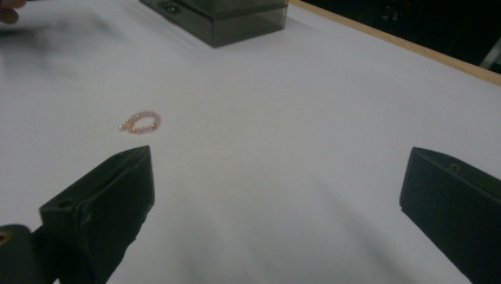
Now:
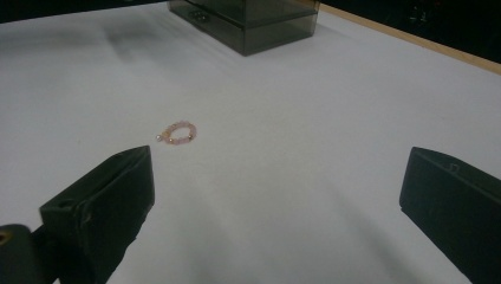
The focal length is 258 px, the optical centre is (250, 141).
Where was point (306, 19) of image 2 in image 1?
[276, 12]
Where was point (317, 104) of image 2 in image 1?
[283, 95]
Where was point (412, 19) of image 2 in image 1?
[385, 18]
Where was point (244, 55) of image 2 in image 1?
[213, 46]
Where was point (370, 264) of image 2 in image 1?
[325, 244]
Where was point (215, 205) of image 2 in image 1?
[176, 192]
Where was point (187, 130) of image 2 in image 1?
[151, 120]
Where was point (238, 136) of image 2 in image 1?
[203, 125]
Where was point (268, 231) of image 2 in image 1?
[228, 216]
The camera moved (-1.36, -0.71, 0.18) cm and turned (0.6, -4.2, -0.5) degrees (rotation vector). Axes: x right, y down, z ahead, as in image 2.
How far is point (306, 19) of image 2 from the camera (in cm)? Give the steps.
In image 1: (276, 12)
Lens distortion: small
Corrected for the turn = (276, 12) rotated by (-0.6, 4.2, 0.5) degrees = (296, 14)
Shift in x = 296 − 306 = -10 px
Pixels from centre = 296 − 250 = 46 px
Depth = (focal length × move right − pixels from centre × move ahead) / shift = (258 × (-1.36) − 46 × 0.18) / (-10) = (-350.88 − 8.28) / (-10) = -359.16 / (-10) = 35.9 cm
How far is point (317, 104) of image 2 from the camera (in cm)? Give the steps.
In image 1: (283, 95)
Lens distortion: small
Corrected for the turn = (283, 95) rotated by (-0.6, 4.2, 0.5) degrees = (303, 98)
Shift in x = 303 − 317 = -14 px
Pixels from centre = 303 − 250 = 53 px
Depth = (focal length × move right − pixels from centre × move ahead) / shift = (258 × (-1.36) − 53 × 0.18) / (-14) = (-350.88 − 9.54) / (-14) = -360.42 / (-14) = 25.7 cm
